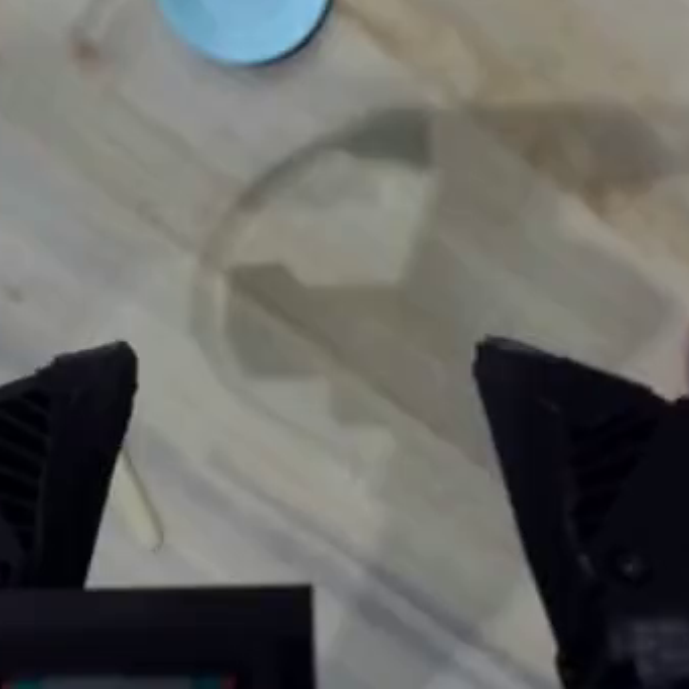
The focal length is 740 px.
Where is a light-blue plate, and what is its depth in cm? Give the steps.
Location: (245, 9)
Edges: (164, 13), (326, 13)
Apparent size = 326 − 164 = 162 px
True size ≈ 7.4 cm
Depth = focal length × true size / apparent size = 740 × 7.4 / 162 = 33.8 cm
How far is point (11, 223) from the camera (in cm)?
37.5
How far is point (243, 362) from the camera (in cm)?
38.3
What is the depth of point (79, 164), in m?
0.365
